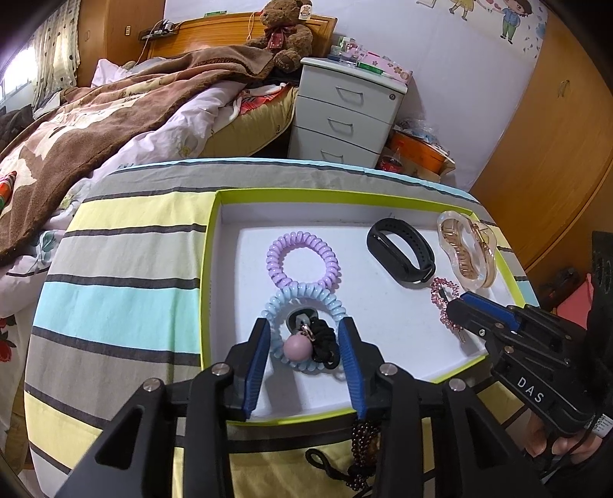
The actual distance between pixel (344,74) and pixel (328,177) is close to 0.704 meters.
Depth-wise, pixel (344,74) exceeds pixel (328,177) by 0.384 meters.
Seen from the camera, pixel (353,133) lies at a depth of 0.808 meters.
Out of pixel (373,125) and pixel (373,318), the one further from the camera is pixel (373,125).
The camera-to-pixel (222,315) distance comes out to 0.136 meters.
